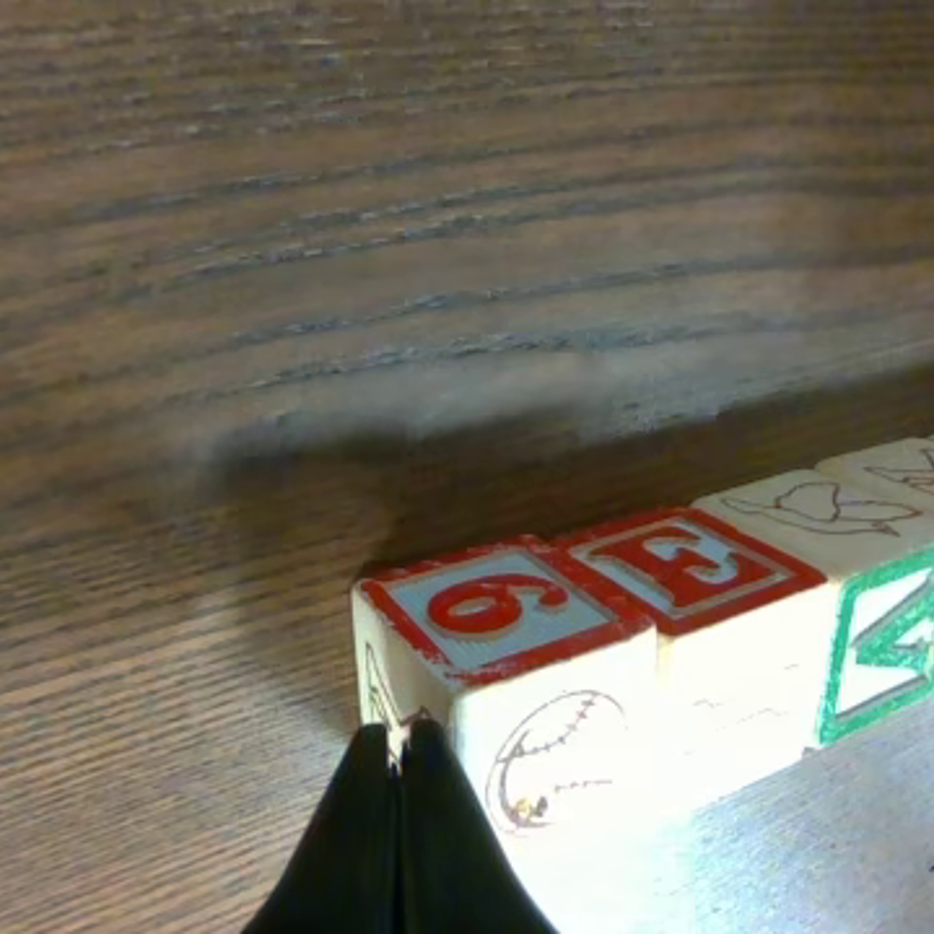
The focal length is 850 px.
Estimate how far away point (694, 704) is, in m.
0.11
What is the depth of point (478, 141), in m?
0.10
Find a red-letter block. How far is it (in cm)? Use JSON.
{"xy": [504, 647], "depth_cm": 9.9}
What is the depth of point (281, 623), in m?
0.11
